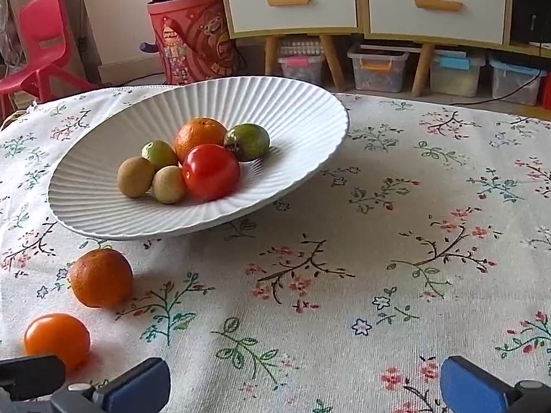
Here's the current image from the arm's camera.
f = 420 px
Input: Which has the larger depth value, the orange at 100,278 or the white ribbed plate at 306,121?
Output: white ribbed plate
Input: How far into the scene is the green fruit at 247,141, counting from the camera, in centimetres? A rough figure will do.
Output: 27
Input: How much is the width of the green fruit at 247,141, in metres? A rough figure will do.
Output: 0.03
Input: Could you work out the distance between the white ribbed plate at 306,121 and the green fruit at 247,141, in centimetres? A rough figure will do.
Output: 5
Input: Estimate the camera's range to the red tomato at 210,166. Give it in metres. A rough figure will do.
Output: 0.25
